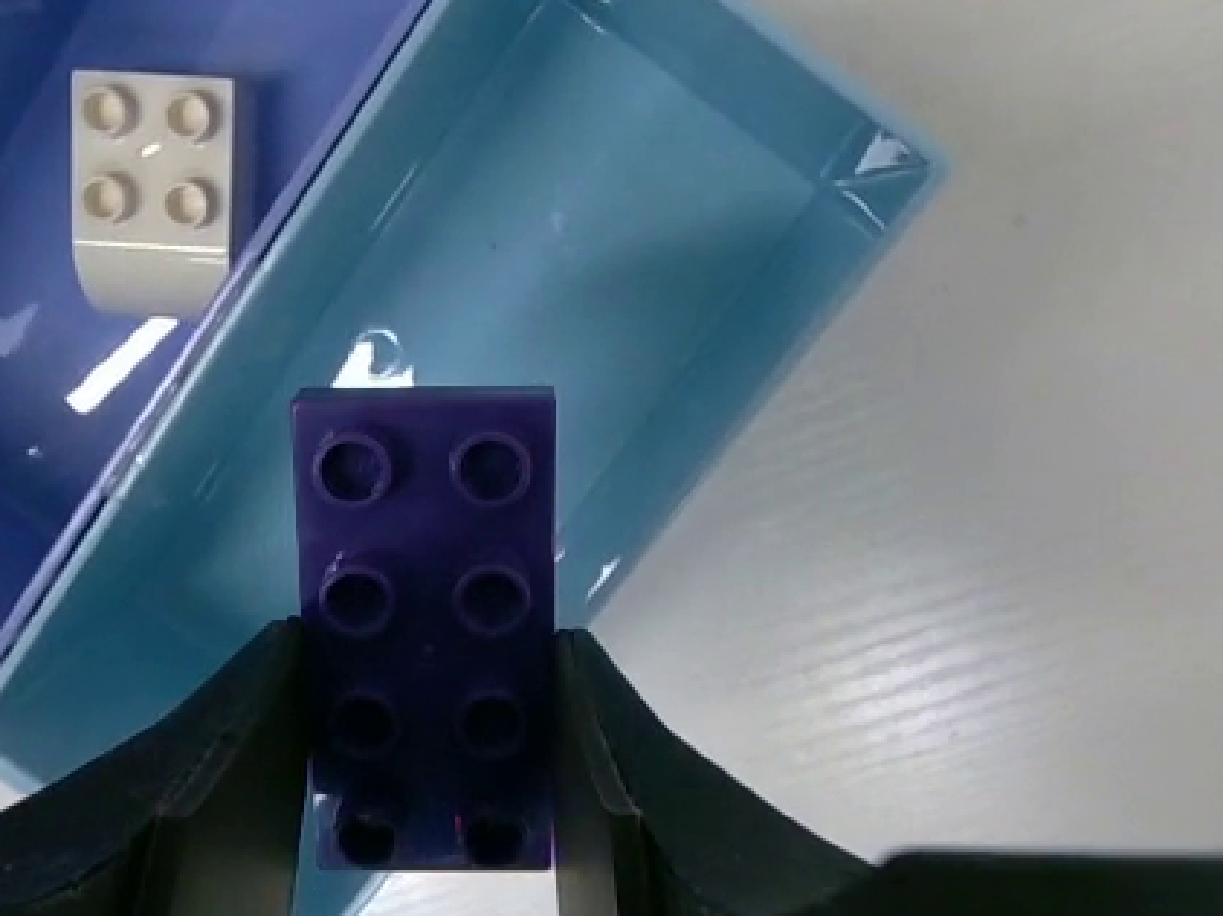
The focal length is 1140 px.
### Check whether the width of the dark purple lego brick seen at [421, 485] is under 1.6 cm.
nope

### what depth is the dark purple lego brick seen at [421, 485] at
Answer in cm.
13.2 cm

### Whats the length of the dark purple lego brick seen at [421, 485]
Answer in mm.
60 mm

